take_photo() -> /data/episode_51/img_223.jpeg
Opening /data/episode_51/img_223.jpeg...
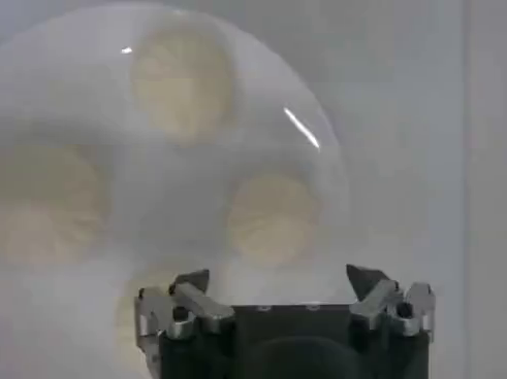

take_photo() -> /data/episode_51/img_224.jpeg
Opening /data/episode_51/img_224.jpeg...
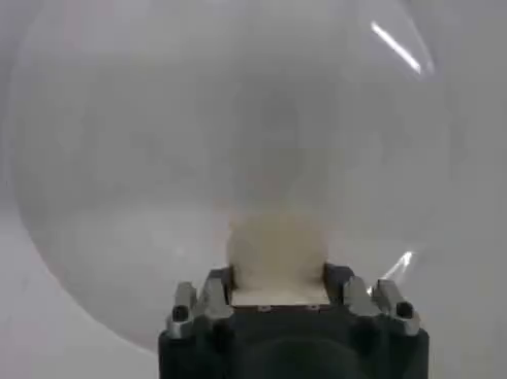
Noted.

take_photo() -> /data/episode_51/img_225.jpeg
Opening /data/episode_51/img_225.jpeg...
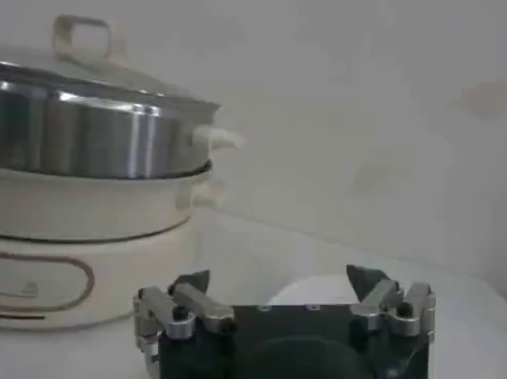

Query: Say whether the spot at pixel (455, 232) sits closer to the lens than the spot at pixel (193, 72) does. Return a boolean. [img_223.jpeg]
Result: false
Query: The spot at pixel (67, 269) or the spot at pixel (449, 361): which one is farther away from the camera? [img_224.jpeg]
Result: the spot at pixel (449, 361)
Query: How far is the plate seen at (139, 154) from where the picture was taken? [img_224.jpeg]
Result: 9.4 in
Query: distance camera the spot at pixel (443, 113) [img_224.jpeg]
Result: 10.9 in
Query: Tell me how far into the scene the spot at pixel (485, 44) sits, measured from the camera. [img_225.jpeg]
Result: 21.3 in
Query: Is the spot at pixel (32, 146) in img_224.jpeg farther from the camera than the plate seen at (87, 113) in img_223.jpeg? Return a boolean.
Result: false
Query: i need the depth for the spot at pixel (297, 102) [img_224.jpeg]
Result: 10.2 in
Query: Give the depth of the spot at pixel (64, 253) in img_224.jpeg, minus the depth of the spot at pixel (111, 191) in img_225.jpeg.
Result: -2.0 in
